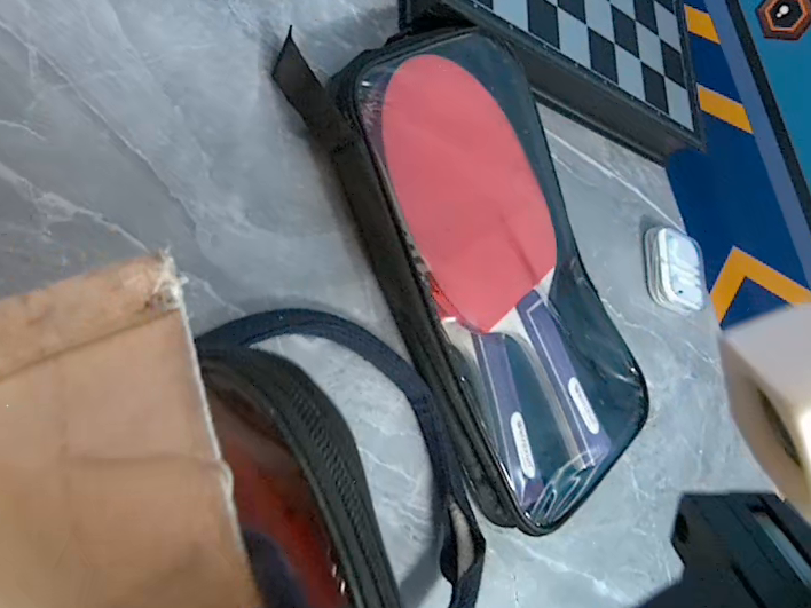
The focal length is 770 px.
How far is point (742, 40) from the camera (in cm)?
69.9
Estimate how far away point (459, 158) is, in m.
0.468
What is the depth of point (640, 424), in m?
0.530
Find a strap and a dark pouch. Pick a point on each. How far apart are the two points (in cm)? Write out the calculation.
Strap: at (307, 322), depth ≈ 40.3 cm
Dark pouch: at (422, 126), depth ≈ 45.5 cm
Gap in the image plane ≈ 12.2 cm
Depth gap = 45.5 - 40.3 = 5.2 cm
Straight-line distance = √(gap in the image plane² + depth gap²) = √(12.2² + 5.2²) = 13.3 cm
